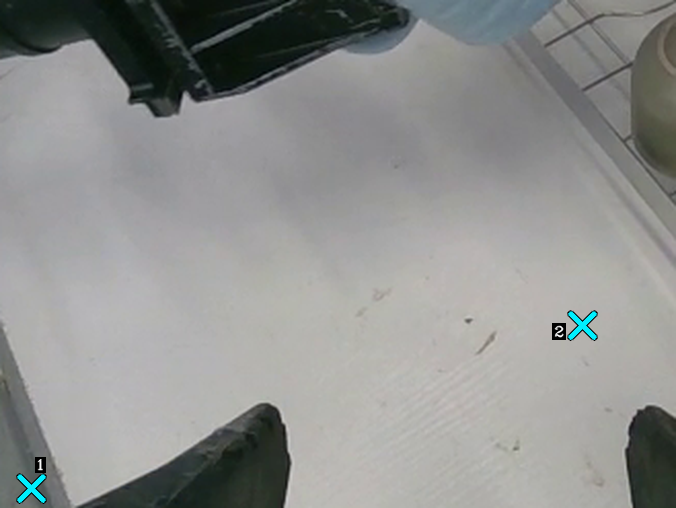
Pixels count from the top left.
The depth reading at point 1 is 18.3 in.
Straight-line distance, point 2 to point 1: 12.5 in.
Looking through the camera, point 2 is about 15.1 in away.
